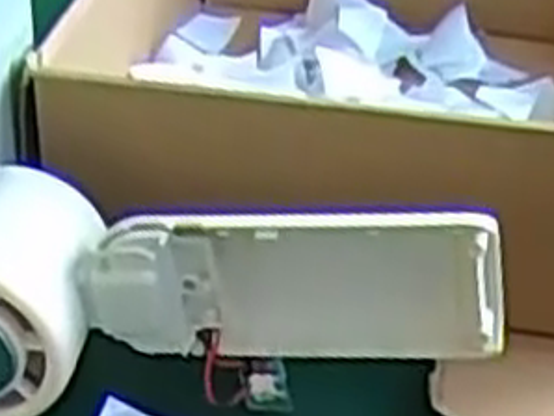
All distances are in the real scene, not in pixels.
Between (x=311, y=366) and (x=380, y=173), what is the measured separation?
2.33 inches

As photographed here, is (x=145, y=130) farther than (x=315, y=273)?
Yes

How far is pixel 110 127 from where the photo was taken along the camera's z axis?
1.374 feet

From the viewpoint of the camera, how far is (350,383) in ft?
1.270

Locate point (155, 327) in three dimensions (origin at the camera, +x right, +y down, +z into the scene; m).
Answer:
(-0.034, 0.033, 0.388)

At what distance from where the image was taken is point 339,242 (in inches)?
14.40

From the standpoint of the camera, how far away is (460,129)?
392 mm

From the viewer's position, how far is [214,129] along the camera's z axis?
1.346 ft

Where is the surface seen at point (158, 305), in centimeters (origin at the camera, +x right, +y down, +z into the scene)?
(-3.2, 2.7, 38.3)

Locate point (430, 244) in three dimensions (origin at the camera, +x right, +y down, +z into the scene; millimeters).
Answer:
(39, 9, 360)

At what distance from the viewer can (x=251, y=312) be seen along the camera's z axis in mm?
387

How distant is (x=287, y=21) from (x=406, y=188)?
18.6 cm

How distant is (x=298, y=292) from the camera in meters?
0.379

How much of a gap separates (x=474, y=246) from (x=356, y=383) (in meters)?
0.056

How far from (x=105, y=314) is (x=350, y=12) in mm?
224

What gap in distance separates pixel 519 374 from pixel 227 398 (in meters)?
0.083

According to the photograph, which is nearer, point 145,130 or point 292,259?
point 292,259

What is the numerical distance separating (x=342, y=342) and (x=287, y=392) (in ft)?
0.073

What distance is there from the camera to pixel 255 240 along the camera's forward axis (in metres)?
0.371

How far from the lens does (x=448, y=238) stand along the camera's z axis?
1.175ft
